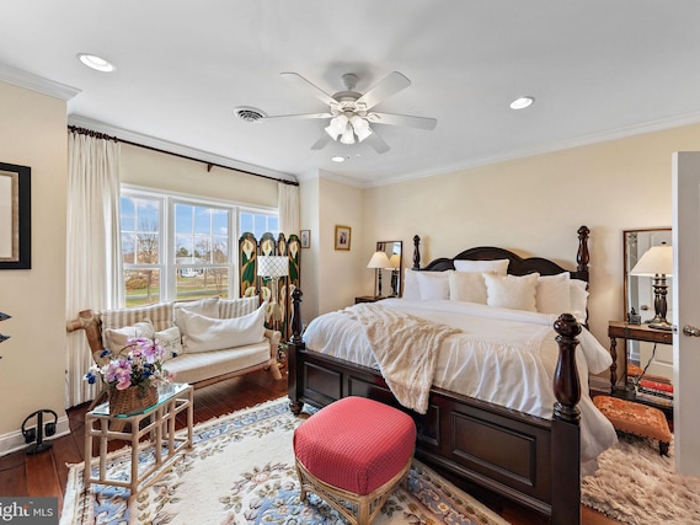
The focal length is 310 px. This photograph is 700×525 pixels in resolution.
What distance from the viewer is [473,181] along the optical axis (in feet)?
13.4

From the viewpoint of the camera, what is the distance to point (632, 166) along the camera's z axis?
2.93 m

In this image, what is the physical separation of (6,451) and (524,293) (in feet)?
13.8

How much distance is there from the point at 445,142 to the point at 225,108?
2.23 meters

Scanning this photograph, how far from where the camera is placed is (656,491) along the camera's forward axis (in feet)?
5.59

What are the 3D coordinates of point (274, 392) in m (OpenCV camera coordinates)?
(-0.76, 1.33, 3.26)

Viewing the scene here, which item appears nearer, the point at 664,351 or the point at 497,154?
the point at 664,351

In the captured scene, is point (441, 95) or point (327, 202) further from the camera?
point (327, 202)

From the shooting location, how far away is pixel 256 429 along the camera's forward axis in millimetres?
2545

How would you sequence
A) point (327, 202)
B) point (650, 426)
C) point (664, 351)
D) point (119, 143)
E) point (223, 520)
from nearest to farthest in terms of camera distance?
point (223, 520), point (650, 426), point (664, 351), point (119, 143), point (327, 202)

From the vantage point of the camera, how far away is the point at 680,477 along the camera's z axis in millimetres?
1819

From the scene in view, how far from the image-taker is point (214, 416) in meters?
2.79

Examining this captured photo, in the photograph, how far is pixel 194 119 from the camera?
3.00 metres

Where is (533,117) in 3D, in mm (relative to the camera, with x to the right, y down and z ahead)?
(1676, -1323, 2779)

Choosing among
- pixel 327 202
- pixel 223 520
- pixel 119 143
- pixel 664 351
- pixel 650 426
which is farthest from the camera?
pixel 327 202

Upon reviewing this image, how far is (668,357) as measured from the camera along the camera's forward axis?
2.69 metres

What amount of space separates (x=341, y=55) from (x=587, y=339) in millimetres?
2677

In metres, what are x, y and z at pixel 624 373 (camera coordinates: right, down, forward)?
(2.72, 1.10, 2.97)

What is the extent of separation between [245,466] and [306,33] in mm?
2687

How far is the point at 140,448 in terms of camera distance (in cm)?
226

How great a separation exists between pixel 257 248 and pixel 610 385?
4226mm

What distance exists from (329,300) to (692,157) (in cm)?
403

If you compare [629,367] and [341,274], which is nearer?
[629,367]
